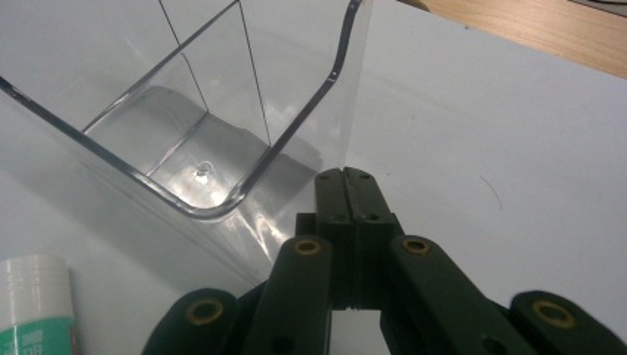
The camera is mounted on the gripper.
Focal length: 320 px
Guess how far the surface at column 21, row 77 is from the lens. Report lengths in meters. 0.188 meters
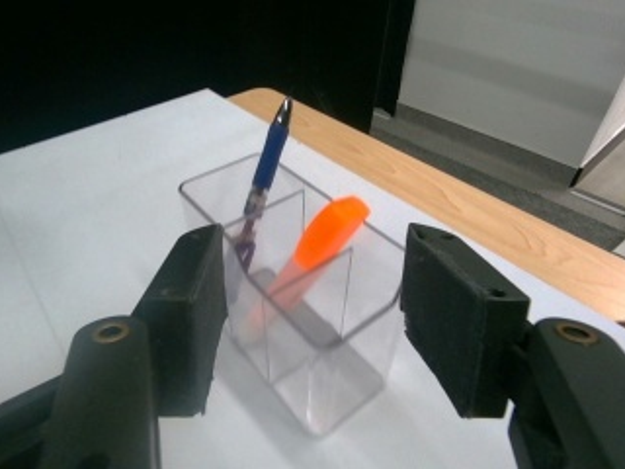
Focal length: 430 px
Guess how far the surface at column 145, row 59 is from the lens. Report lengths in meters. 0.969 meters
